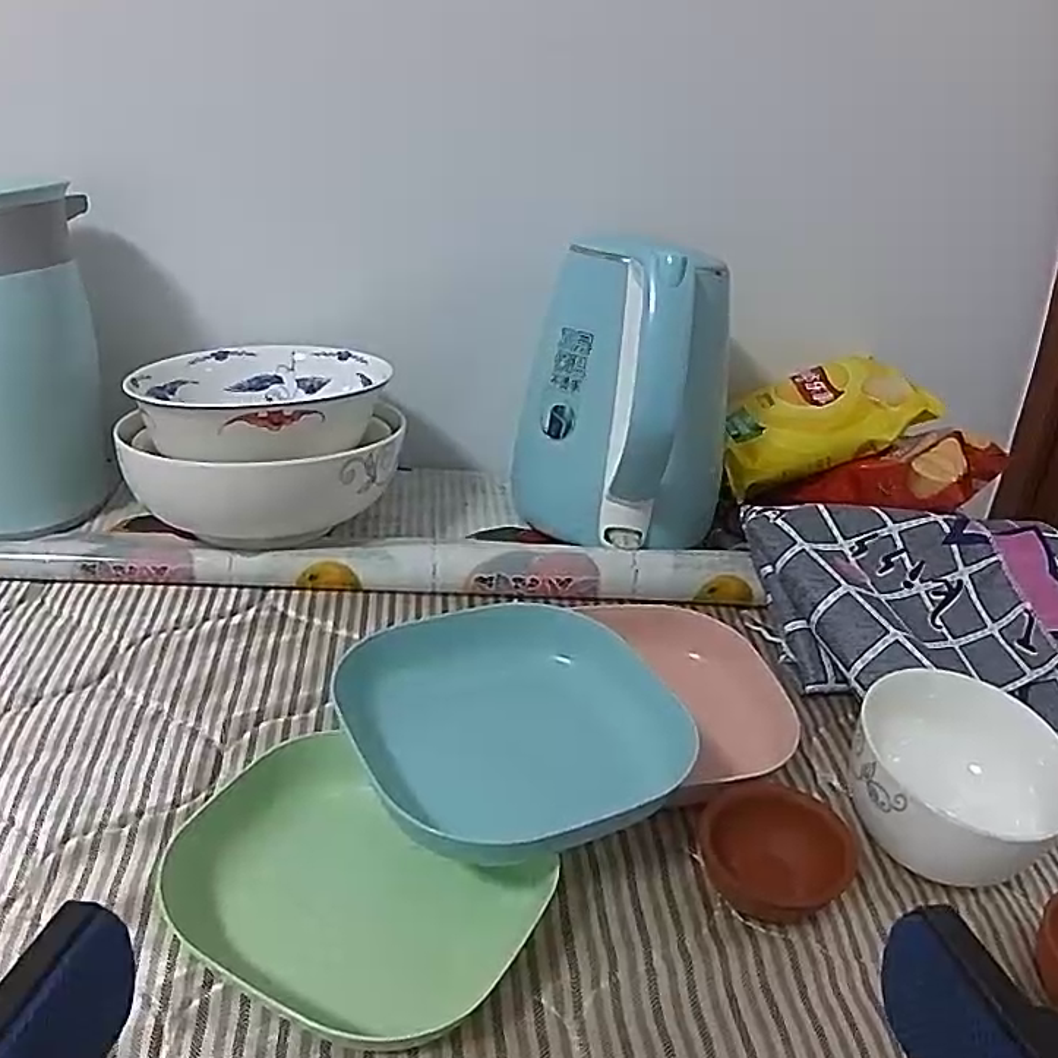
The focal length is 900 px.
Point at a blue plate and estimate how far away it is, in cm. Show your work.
Location: (517, 733)
Endpoints: (371, 781), (653, 670)
Apparent size = √((653 − 371)² + (781 − 670)²) = 303 px
True size ≈ 13.7 cm
Depth = focal length × true size / apparent size = 900 × 13.7 / 303 = 40.7 cm
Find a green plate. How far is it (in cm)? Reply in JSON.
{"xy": [337, 912], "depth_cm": 35.1}
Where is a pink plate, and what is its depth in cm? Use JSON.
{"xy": [725, 695], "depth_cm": 48.4}
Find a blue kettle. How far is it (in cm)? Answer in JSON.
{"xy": [622, 414], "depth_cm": 53.1}
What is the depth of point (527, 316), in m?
0.655
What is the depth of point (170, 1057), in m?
0.288
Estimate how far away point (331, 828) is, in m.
0.384
